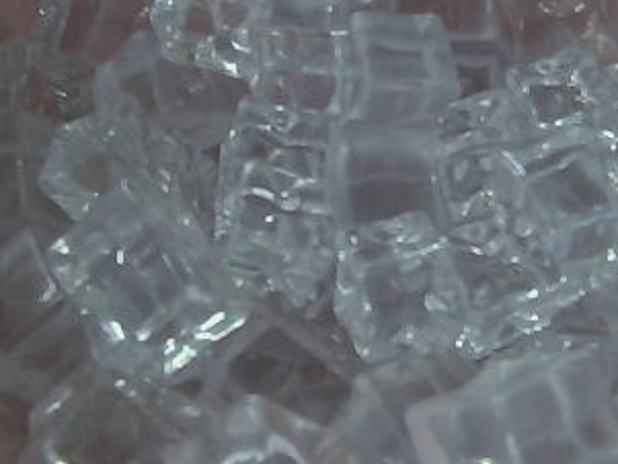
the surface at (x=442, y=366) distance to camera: 15.9 cm.
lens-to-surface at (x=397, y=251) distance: 16.9 cm.
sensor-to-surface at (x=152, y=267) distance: 16.4 cm.
